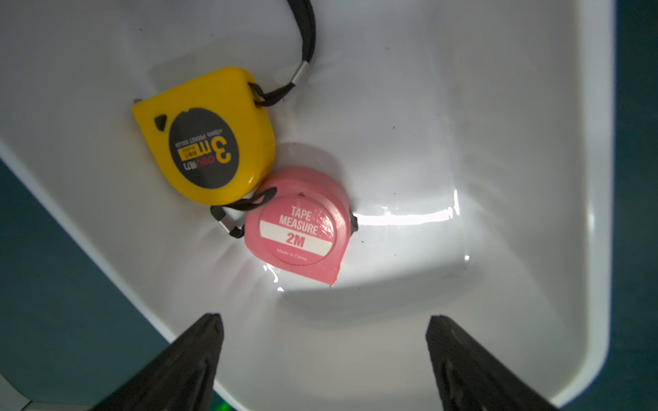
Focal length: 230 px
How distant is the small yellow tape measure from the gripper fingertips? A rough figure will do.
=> 0.09 meters
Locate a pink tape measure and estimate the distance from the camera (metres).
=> (297, 228), 0.13 meters
